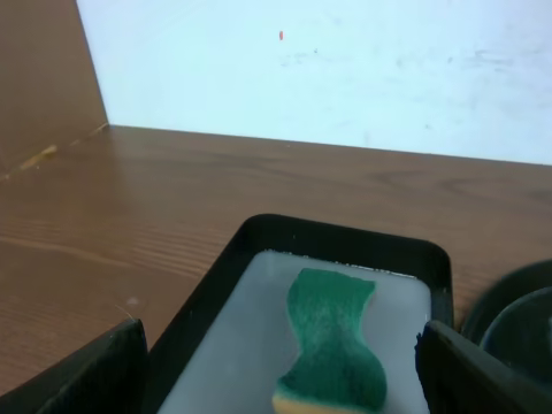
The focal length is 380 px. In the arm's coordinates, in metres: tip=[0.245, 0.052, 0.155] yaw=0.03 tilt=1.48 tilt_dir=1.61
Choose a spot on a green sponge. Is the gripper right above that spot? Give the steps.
Green sponge: pixel (332, 383)
Going straight down, the gripper lands: below the image
Gap right in the image ≈ 0.030 m
Gap up in the image ≈ 0.076 m
Image right, in the arm's axes = (cos(yaw), sin(yaw)) = (cos(0.03), sin(0.03)) = (1.000, 0.030)
Image up, in the arm's axes = (-sin(yaw), cos(yaw)) = (-0.030, 1.000)
Move = gap right × image right + gap up × image up = 0.030 × (1.000, 0.030) + 0.076 × (-0.030, 1.000) = (0.028, 0.077) m
New position = tip + move = (0.245, 0.052) + (0.028, 0.077) = (0.273, 0.129) m
Distance to move = √(0.028² + 0.077²) = 0.082 m
Lined up (within 0.02 m)? 0.082 ≥ 0.02, so no
